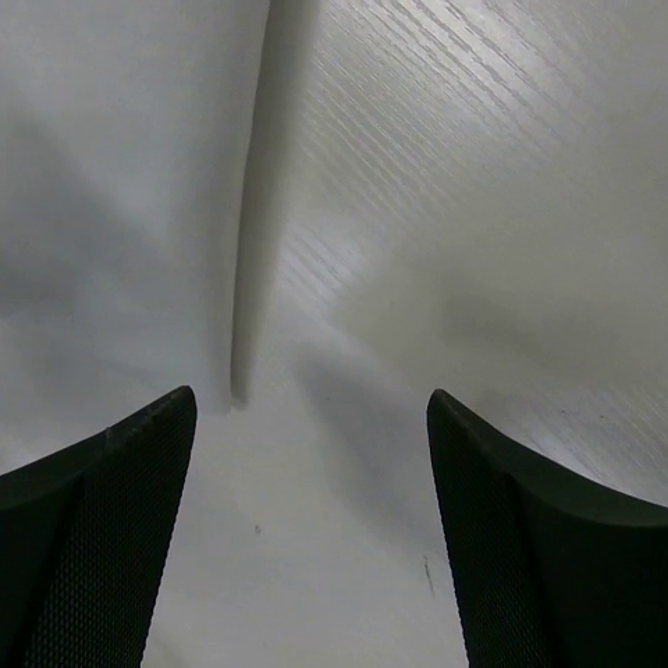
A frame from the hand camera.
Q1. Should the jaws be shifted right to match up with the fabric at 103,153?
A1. nope

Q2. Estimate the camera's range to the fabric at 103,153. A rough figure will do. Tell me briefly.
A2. Its depth is about 17 cm.

